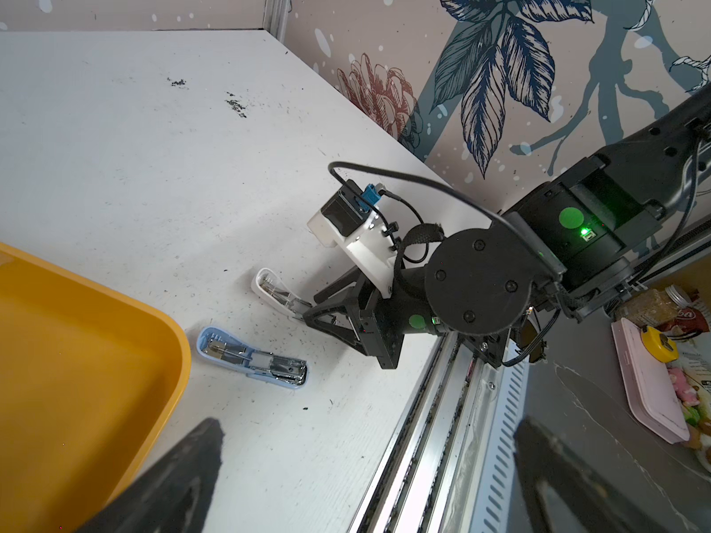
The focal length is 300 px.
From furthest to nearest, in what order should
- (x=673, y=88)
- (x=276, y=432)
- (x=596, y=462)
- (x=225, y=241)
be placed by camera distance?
1. (x=673, y=88)
2. (x=596, y=462)
3. (x=225, y=241)
4. (x=276, y=432)

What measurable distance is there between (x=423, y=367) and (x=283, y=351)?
7.03 inches

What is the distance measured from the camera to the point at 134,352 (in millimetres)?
275

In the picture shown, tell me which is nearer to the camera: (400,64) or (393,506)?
(393,506)

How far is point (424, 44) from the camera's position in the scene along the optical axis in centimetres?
60.9

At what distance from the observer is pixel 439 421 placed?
1.150ft

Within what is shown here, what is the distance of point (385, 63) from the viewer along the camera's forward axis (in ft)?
2.21

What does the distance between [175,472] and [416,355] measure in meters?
0.34

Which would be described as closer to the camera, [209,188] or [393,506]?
[393,506]

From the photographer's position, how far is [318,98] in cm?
65.8

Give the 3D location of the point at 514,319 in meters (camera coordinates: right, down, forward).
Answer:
(0.088, 0.027, 0.161)

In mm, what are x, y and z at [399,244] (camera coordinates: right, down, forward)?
(40, -19, 267)

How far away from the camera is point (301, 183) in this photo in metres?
0.49

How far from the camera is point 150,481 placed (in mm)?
72

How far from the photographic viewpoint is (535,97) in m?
0.55

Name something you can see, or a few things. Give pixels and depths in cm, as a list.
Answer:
- white stapler (273, 290): 35.0 cm

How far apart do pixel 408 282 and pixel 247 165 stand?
329 millimetres

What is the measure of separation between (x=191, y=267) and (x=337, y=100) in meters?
0.52
